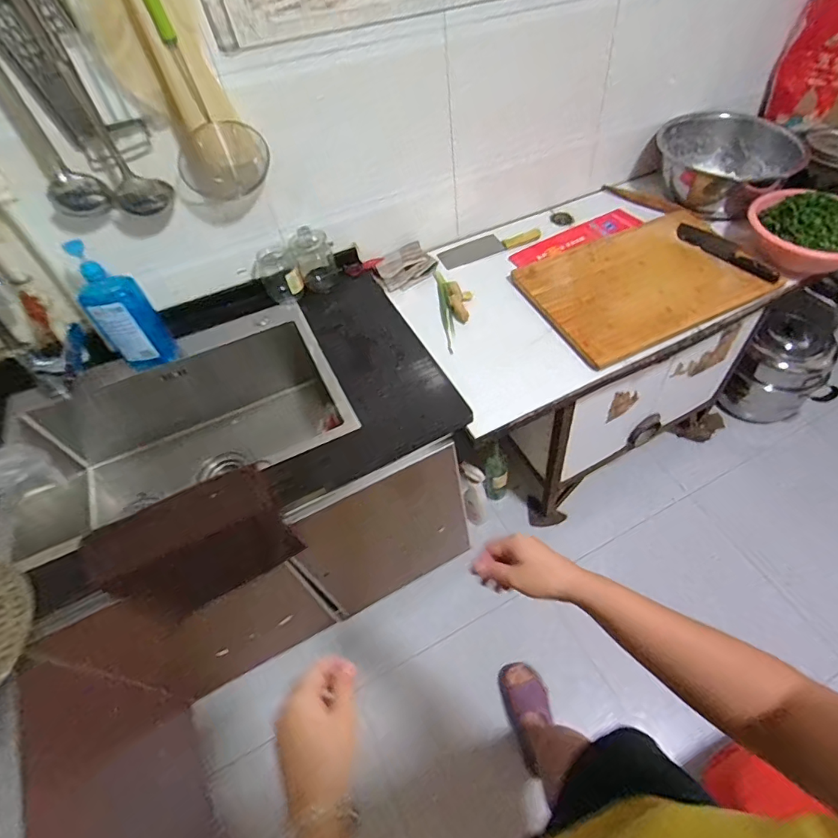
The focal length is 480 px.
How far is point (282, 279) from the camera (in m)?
1.058
